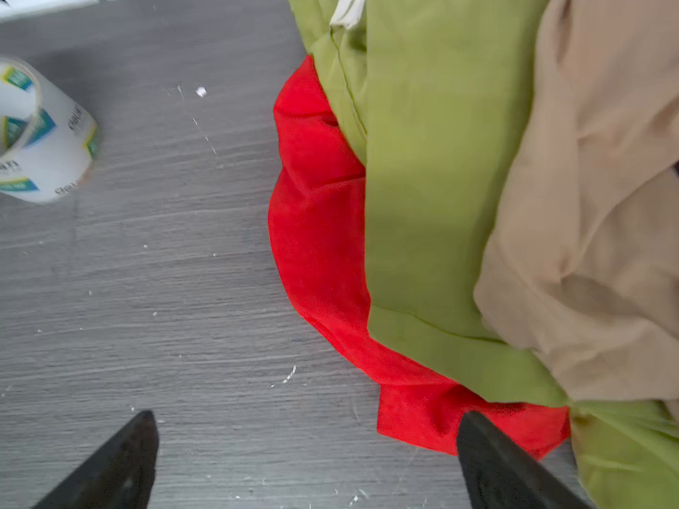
Prompt: To put the smooth olive cloth at (432, 154) where the wrinkled tan cloth at (640, 177) is, should it go right or left in the photo?
Response: right

Prompt: Which way in the image should the gripper move, vertically, to back off from the smooth olive cloth at (432, 154)? Reply with up or down.
Response: down

